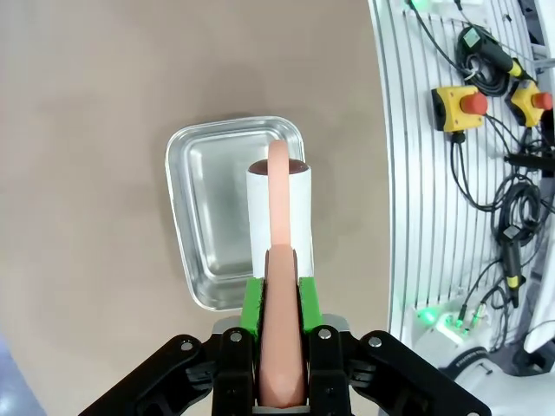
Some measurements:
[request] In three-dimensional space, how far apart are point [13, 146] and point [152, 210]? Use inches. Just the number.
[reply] 8.2
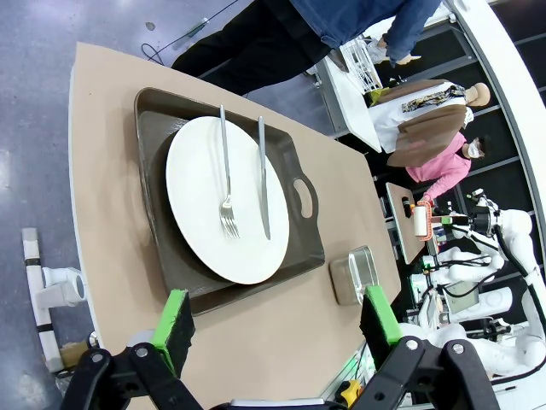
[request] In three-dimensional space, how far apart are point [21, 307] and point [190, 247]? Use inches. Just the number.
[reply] 35.4
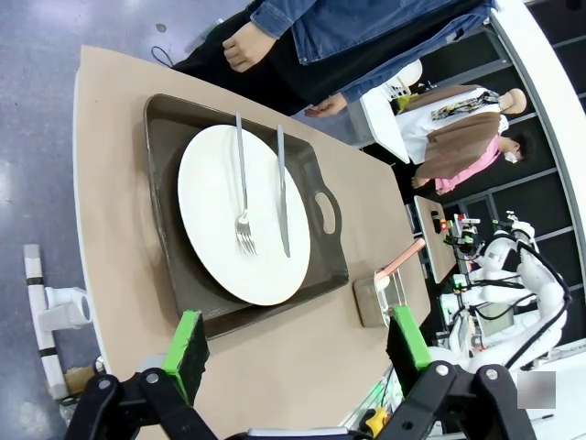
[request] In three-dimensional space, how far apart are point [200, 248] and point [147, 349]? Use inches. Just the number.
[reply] 4.9
